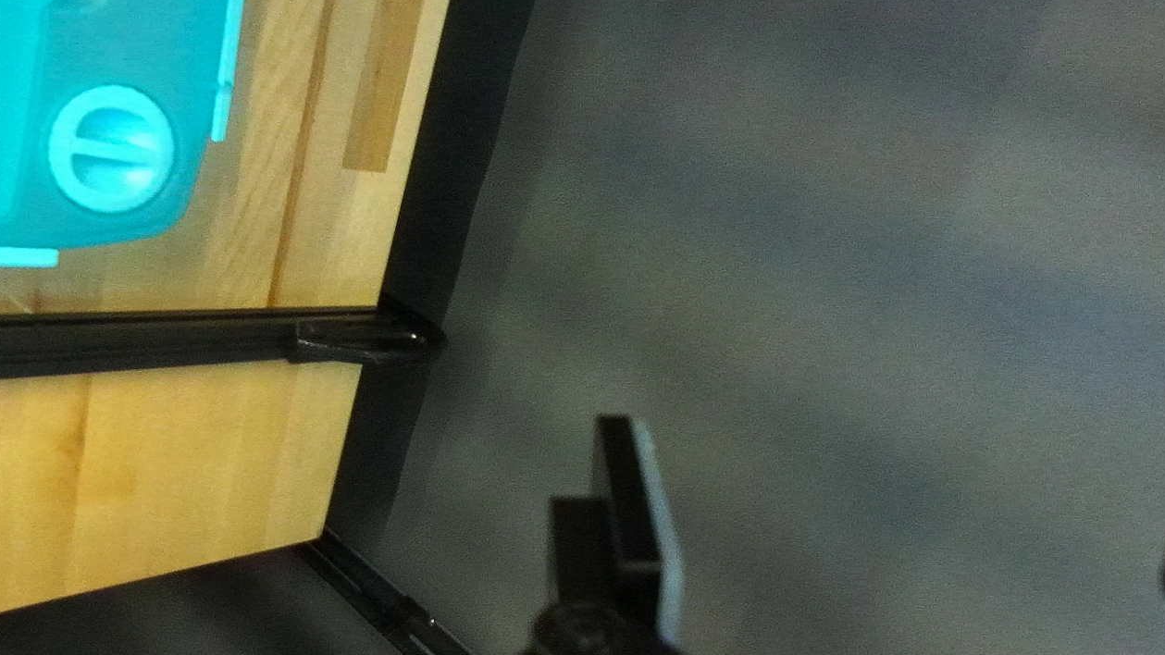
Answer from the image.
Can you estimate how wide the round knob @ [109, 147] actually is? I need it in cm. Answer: 4.0 centimetres
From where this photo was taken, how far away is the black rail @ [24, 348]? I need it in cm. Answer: 39.8 centimetres
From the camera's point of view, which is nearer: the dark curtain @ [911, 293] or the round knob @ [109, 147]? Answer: the round knob
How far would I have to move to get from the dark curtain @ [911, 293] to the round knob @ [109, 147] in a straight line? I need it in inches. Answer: 15.2 inches
